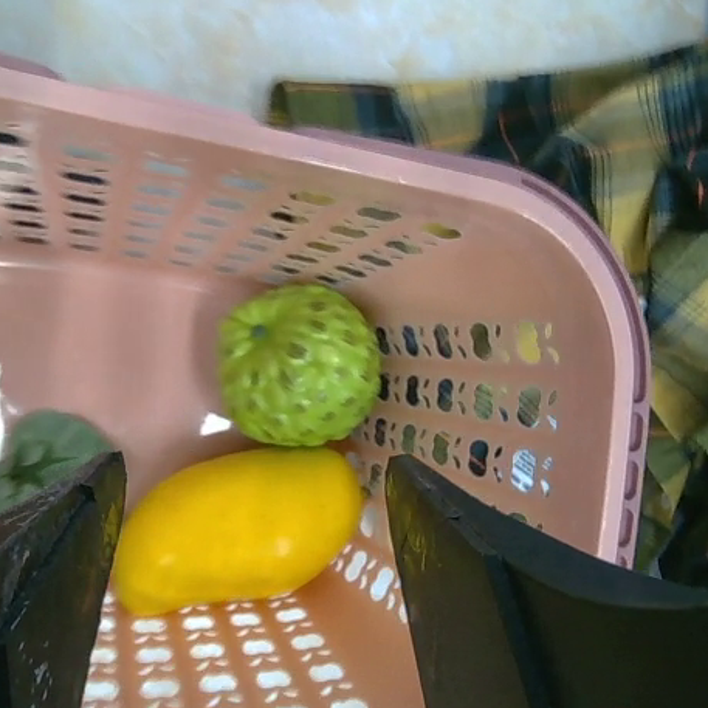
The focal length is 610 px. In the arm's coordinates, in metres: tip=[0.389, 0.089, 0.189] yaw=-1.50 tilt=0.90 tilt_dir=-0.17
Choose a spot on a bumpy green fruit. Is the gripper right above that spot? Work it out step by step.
Bumpy green fruit: at (299, 360)
Going straight down, the gripper lands at: (166, 413)
Gap right in the image: about 0.046 m
Gap up in the image: about 0.026 m
Image right, in the arm's axes = (cos(yaw), sin(yaw)) = (cos(-1.50), sin(-1.50)) = (0.071, -0.997)
Image up, in the arm's axes = (-sin(yaw), cos(yaw)) = (0.997, 0.071)
Move = gap right * image right + gap up * image up = 0.046 * (0.071, -0.997) + 0.026 * (0.997, 0.071) = (0.029, -0.044) m
Target = tip + move = (0.389, 0.089) + (0.029, -0.044) = (0.418, 0.045) m
Distance to move = sqrt(0.029^2 + (-0.044)^2) = 0.053 m
Lined up (within 0.02 m)? 0.053 >= 0.02, so no
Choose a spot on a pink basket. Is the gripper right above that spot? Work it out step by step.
Pink basket: at (17, 240)
Going straight down, the gripper lands at: (166, 413)
Gap right in the image: about -0.068 m
Gap up in the image: about 0.077 m
Image right, in the arm's axes = (cos(yaw), sin(yaw)) = (cos(-1.50), sin(-1.50)) = (0.071, -0.997)
Image up, in the arm's axes = (-sin(yaw), cos(yaw)) = (0.997, 0.071)
Move = gap right * image right + gap up * image up = -0.068 * (0.071, -0.997) + 0.077 * (0.997, 0.071) = (0.072, 0.073) m
Target = tip + move = (0.389, 0.089) + (0.072, 0.073) = (0.461, 0.162) m
Distance to move = sqrt(0.072^2 + 0.073^2) = 0.103 m
Lined up (within 0.02 m)? 0.103 >= 0.02, so no
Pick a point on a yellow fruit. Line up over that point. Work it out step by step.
Yellow fruit: at (245, 525)
Going straight down, the gripper lands at: (166, 413)
Gap right in the image: about 0.028 m
Gap up in the image: about -0.046 m
Image right, in the arm's axes = (cos(yaw), sin(yaw)) = (cos(-1.50), sin(-1.50)) = (0.071, -0.997)
Image up, in the arm's axes = (-sin(yaw), cos(yaw)) = (0.997, 0.071)
Move = gap right * image right + gap up * image up = 0.028 * (0.071, -0.997) + (-0.046) * (0.997, 0.071) = (-0.044, -0.031) m
Target = tip + move = (0.389, 0.089) + (-0.044, -0.031) = (0.345, 0.058) m
Distance to move = sqrt((-0.044)^2 + (-0.031)^2) = 0.054 m
Lined up already (within 0.02 m)? 0.054 >= 0.02, so no
